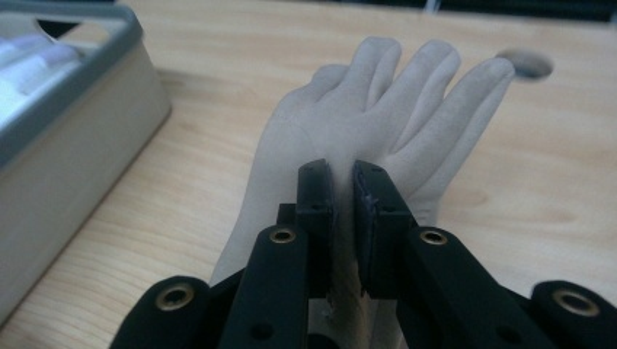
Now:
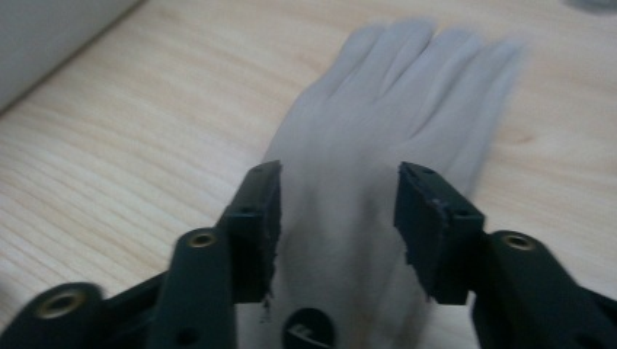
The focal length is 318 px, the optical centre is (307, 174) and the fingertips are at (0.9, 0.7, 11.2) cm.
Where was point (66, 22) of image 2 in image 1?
[117, 153]
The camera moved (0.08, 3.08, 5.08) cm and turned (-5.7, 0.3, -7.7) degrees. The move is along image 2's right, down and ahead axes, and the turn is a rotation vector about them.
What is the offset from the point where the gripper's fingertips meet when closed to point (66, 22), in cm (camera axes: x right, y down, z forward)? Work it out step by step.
Match in image 1: (117, 153)
Lens distortion: small
Without the rotation = (117, 153) rotated by (5.7, -0.3, 7.7) degrees = (118, 95)
Parallax in y = 95 - 22 = 73 px
Pixels from centre = 95 - 174 = -79 px
Depth = (focal length × move down - pixels from centre × move ahead) / parallax = (318 × 3.08 - (-79) × 5.08) / 73 = (979.44 - (-401.32)) / 73 = 1380.76 / 73 = 18.9 cm
Right of the camera ≈ -14.6 cm
Down from the camera ≈ -9.1 cm
Offset = (right, down, depth) - fingertips = (-14.6, -9.1, 18.9) - (0.9, 0.7, 11.2) = (-15.5, -9.8, 7.7) cm
Would the fingertips close on that exact spot? no
